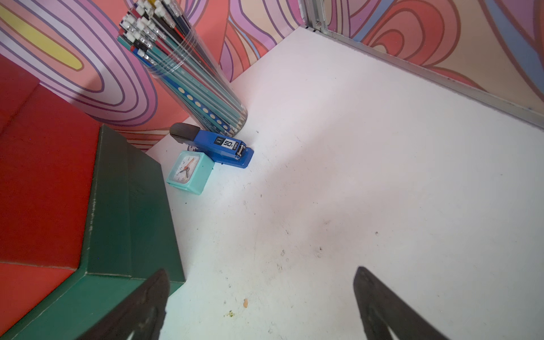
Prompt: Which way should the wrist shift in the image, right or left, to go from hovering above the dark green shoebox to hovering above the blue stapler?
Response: right

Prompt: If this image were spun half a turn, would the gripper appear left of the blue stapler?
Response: yes

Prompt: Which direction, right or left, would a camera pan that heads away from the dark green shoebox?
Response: right

